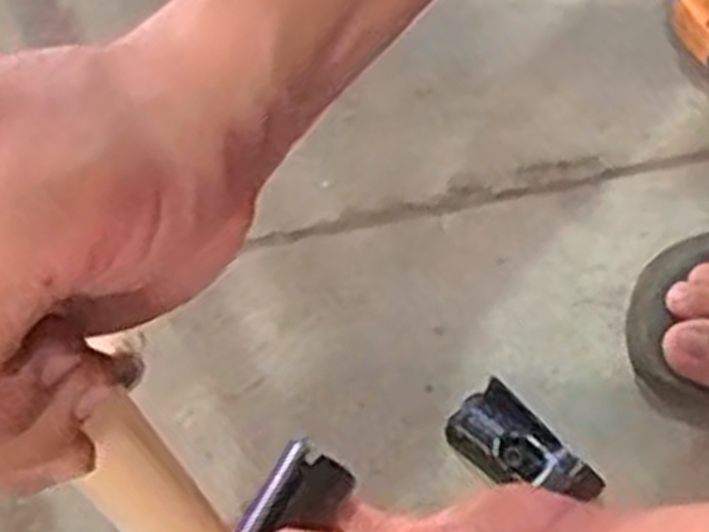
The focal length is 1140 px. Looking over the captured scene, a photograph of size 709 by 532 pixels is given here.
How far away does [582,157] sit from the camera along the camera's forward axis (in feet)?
2.161

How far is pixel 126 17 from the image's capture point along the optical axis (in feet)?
2.557

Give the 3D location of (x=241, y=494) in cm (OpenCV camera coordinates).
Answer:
(-5.4, 11.3, 57.8)

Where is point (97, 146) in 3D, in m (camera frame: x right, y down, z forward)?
(-0.054, -0.026, 0.250)

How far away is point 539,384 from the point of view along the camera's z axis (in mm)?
579

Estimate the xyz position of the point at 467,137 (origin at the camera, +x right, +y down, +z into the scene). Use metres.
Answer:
(0.067, -0.076, 0.670)

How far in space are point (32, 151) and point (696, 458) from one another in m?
0.407

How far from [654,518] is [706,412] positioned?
7.15 inches

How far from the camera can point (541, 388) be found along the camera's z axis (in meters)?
0.579

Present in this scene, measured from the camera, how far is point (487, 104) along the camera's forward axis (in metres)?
0.682

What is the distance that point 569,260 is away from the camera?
62.1cm

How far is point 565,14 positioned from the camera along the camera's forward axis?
720mm

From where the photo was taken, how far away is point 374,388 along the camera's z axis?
598mm

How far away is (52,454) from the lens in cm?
28.7
